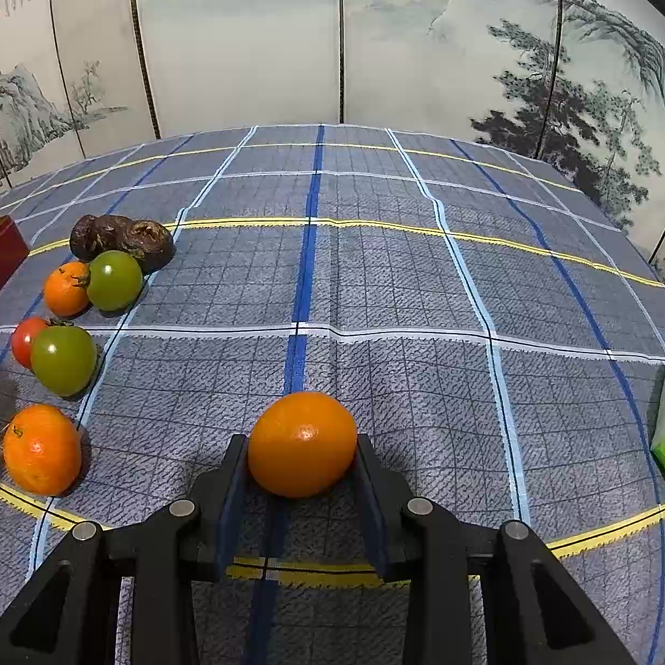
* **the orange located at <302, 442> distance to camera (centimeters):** 10
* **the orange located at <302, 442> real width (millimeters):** 34
